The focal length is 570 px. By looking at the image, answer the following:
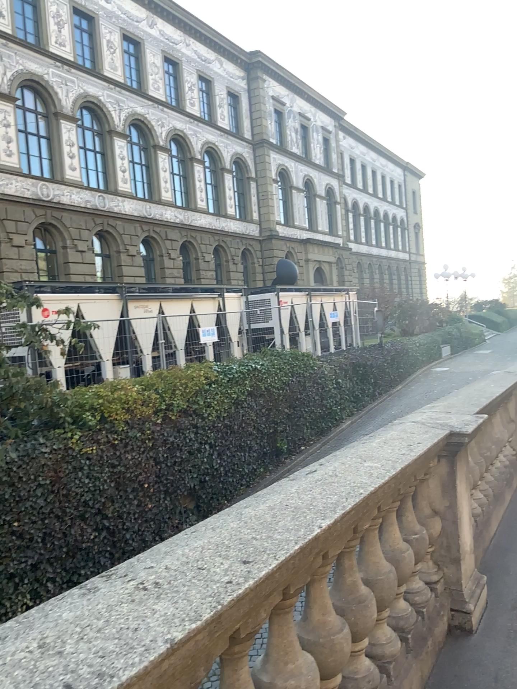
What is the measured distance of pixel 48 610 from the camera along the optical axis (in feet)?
3.36

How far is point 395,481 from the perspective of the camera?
2.49 m

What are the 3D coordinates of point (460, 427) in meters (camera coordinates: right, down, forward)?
(1.03, 0.46, 2.90)

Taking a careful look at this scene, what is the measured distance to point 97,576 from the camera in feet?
3.79

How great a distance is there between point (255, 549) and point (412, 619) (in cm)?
151

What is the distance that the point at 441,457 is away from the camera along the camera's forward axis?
2906 millimetres

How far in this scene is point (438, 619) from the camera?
2656mm

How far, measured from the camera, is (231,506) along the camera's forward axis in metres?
1.62

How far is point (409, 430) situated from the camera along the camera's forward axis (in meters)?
2.71

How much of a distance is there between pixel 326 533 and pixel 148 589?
1.92ft

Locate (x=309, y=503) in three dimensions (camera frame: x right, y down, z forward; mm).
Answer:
(151, 479, 1649)

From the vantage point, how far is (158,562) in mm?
1234

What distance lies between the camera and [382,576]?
2.26 m

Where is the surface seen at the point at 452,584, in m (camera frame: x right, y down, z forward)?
(1.01, 1.28, 2.97)

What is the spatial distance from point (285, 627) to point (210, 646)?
52 cm
